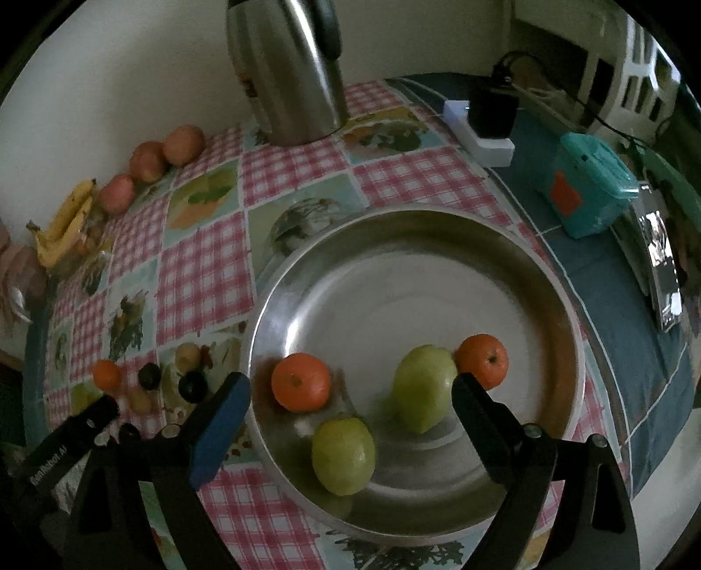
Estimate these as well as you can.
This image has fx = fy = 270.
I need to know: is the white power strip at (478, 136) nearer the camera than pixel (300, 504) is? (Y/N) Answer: N
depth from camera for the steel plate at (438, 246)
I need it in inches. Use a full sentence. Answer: Measured from the camera, the steel plate at (438, 246) is 8.1 in away.
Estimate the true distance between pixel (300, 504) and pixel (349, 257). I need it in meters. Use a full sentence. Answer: Measured point to point, pixel (300, 504) and pixel (349, 257) are 0.181 m apart.
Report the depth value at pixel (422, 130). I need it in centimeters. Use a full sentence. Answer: Pixel (422, 130) is at a depth of 28.3 cm.
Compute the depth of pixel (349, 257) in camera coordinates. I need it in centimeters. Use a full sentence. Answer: The range from the camera to pixel (349, 257) is 21.1 cm.
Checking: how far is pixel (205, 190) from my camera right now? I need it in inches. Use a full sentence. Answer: Looking through the camera, pixel (205, 190) is about 11.8 in away.
